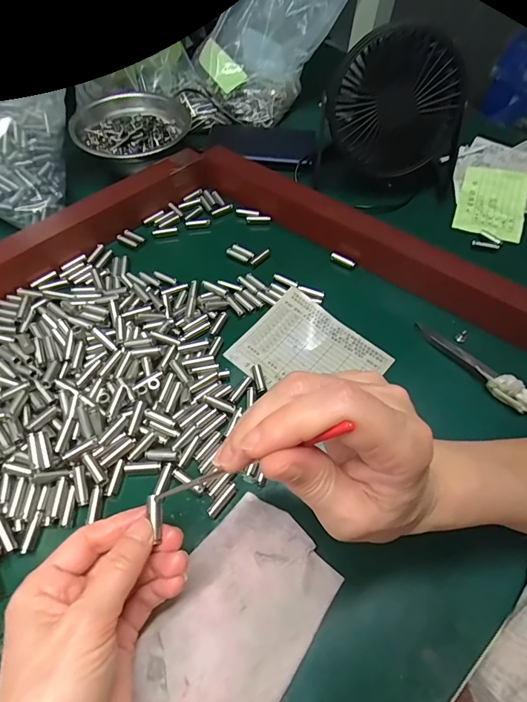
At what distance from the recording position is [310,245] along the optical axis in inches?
15.89

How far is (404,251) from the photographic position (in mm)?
355

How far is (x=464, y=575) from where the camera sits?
250mm

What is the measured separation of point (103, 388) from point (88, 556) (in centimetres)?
12.0

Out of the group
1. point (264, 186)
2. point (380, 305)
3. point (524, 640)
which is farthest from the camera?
point (264, 186)

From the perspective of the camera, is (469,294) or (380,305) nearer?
(469,294)

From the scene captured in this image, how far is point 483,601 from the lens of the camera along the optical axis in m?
0.243

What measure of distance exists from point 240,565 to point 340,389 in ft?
0.545

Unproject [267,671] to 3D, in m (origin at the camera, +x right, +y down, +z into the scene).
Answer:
(0.002, 0.172, 0.221)

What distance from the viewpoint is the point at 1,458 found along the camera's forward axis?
0.273 m

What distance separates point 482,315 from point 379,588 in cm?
23.4

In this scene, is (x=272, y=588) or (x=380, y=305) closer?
(x=272, y=588)

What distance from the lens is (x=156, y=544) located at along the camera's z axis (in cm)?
21.7

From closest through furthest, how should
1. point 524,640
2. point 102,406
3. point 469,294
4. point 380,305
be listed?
point 524,640, point 102,406, point 469,294, point 380,305

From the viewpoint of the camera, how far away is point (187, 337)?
33.9 cm

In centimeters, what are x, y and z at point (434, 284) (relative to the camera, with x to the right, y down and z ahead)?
(15.0, -5.8, 36.2)

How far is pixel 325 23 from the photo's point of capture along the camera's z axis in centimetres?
46.4

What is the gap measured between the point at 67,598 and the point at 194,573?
74 mm

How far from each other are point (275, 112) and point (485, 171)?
25.4cm

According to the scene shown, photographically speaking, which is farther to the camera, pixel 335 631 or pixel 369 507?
pixel 335 631

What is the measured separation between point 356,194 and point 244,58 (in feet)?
0.753

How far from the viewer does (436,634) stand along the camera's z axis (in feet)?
0.766

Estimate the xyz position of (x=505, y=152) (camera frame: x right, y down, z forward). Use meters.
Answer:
(0.281, -0.231, 0.480)
